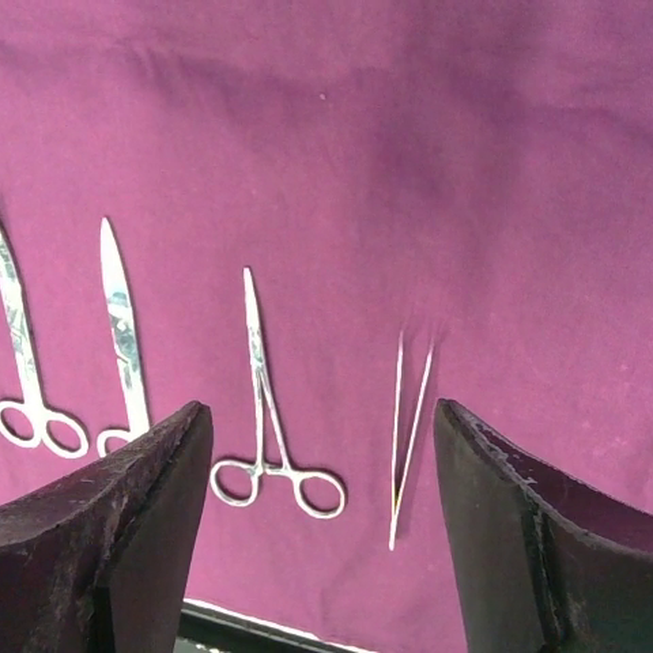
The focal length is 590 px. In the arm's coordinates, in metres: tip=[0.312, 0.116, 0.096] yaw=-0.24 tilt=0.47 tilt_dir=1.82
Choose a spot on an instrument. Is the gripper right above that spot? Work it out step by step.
Instrument: at (259, 468)
Spot straight below the gripper: (375, 295)
Offset right in the image ~ -0.051 m
Offset up in the image ~ -0.094 m
Image right, in the arm's axes = (cos(yaw), sin(yaw)) = (cos(-0.24), sin(-0.24)) = (0.971, -0.238)
Image up, in the arm's axes = (-sin(yaw), cos(yaw)) = (0.238, 0.971)
Move = offset right * image right + offset up * image up = -0.051 * (0.971, -0.238) + (-0.094) * (0.238, 0.971) = (-0.072, -0.079) m
Goal = tip + move = (0.312, 0.116) + (-0.072, -0.079) = (0.240, 0.037) m
Distance to move = sqrt((-0.072)**2 + (-0.079)**2) = 0.107 m
Lined up (within 0.02 m)? 0.107 >= 0.02, so no
